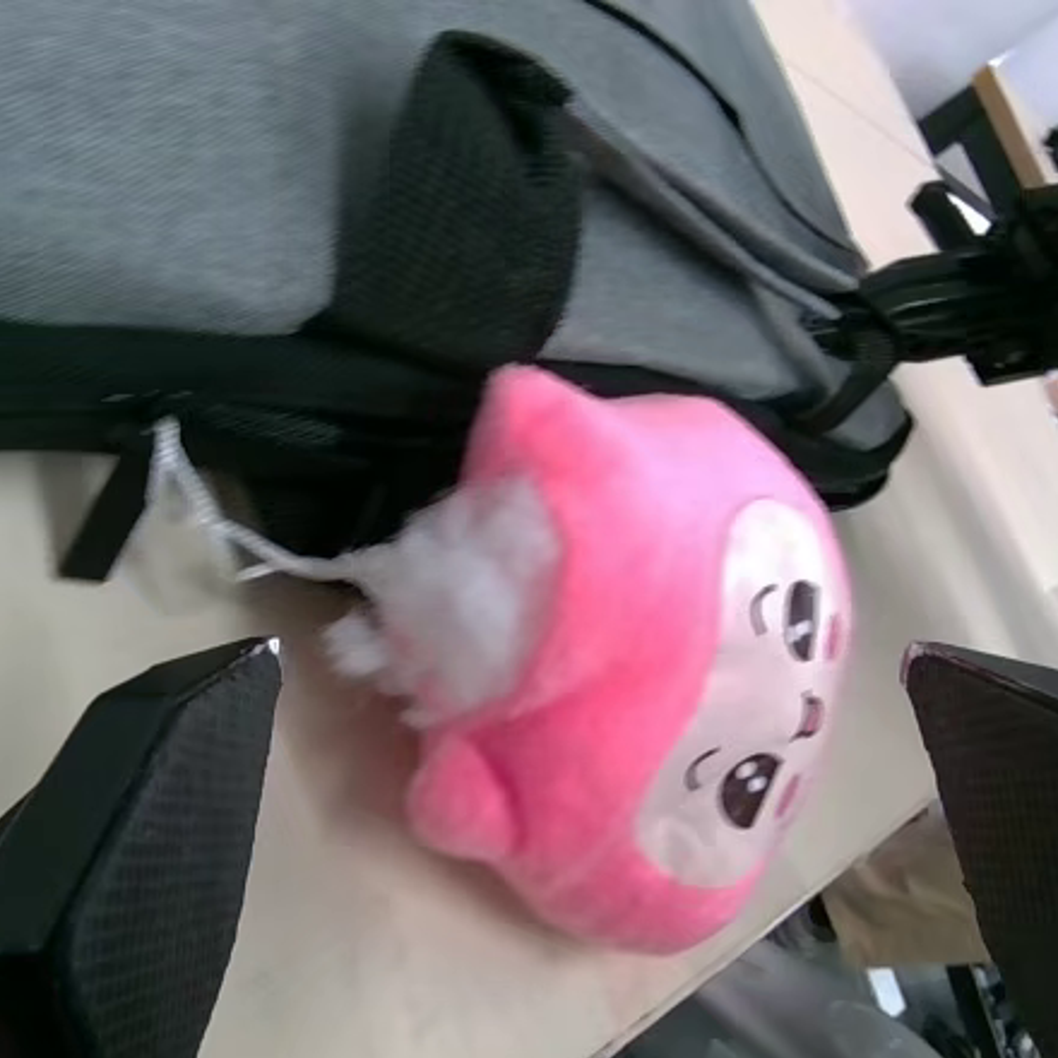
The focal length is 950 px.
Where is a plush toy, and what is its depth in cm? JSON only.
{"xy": [640, 657], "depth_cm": 13.9}
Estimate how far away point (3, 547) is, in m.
0.128
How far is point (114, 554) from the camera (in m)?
0.137
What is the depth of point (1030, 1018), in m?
0.079
